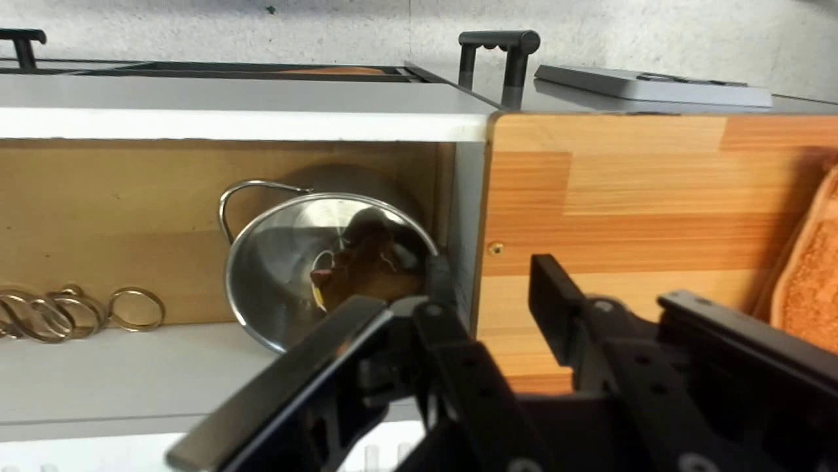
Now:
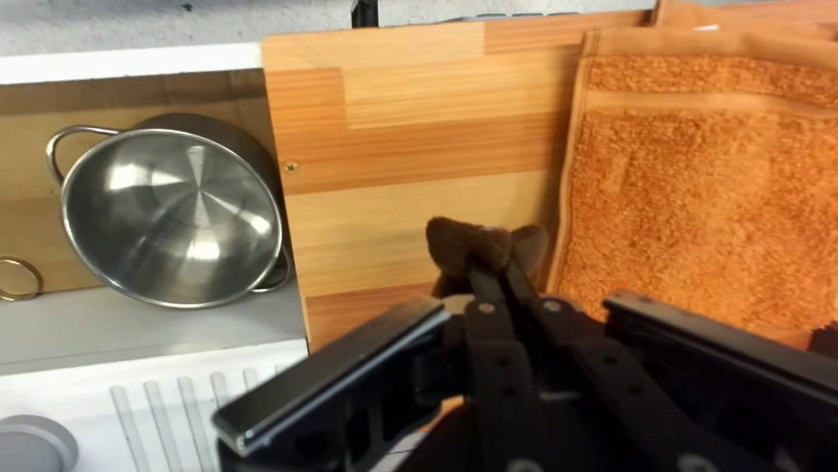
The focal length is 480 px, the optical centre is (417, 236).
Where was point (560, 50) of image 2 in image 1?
[796, 152]
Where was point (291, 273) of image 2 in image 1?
hidden
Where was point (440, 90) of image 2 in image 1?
[666, 182]
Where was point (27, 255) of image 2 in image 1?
[154, 287]
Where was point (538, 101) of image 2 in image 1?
[761, 200]
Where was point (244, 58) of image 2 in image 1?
[464, 131]
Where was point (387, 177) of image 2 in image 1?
[588, 266]
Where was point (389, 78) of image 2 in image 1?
[617, 167]
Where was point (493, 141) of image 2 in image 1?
[705, 238]
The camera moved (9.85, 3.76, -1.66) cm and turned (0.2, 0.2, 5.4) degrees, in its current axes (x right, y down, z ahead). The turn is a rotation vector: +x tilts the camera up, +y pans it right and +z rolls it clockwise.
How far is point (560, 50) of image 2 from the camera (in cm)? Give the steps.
Match in image 1: (796, 152)
Lens distortion: small
Corrected for the turn = (796, 152) rotated by (-0.2, -0.2, -5.4) degrees = (784, 119)
Disparity in x = 784 - 560 = 224 px
Pixels from centre = 784 - 417 = 367 px
Depth = (focal length * move right - pixels from centre * move ahead) / disparity = (480 * 9.85 - 367 * (-1.66)) / 224 = (4728 - (-609.22)) / 224 = 5337.22 / 224 = 23.8 cm
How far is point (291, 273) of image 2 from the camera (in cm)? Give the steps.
Match in image 1: hidden, so can't triangulate
Depth by eye ~ 33.0 cm
